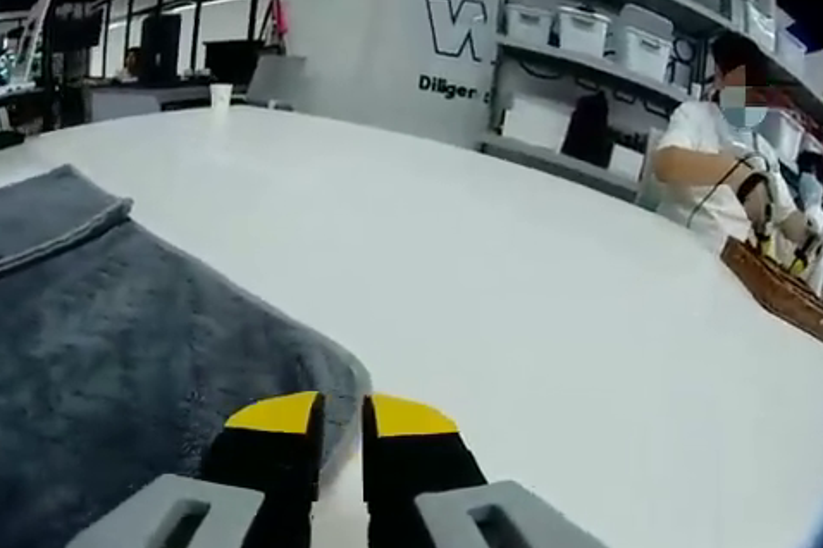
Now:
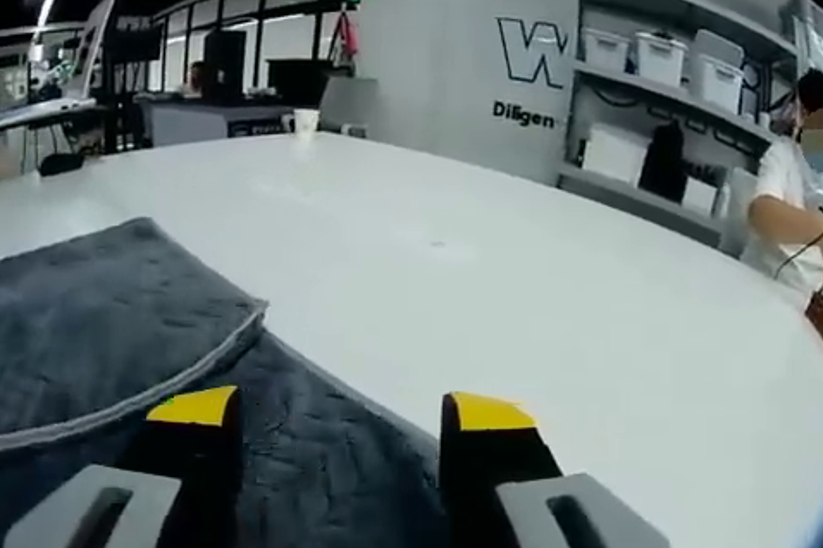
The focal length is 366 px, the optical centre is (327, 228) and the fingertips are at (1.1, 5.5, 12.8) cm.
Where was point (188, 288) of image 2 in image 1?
[86, 200]
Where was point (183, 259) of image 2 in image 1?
[86, 185]
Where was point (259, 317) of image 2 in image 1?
[121, 207]
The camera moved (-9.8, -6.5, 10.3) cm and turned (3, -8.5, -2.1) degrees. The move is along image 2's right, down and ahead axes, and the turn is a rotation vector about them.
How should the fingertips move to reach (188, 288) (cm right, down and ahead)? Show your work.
In image 1: (86, 200)
Lens distortion: too large to triangulate
Estimated depth: about 25.8 cm
Right of the camera: about -10.5 cm
Down from the camera: about 4.5 cm
From the fingertips = (right, down, depth) - fingertips = (-10.5, 4.5, 25.8) - (1.1, 5.5, 12.8) = (-11.6, -1.0, 13.0) cm
Between the fingers? no
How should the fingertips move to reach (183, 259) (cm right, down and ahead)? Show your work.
In image 1: (86, 185)
Lens distortion: too large to triangulate
Estimated depth: about 29.9 cm
Right of the camera: about -12.5 cm
Down from the camera: about 2.7 cm
From the fingertips = (right, down, depth) - fingertips = (-12.5, 2.7, 29.9) - (1.1, 5.5, 12.8) = (-13.6, -2.8, 17.1) cm
Between the fingers? no
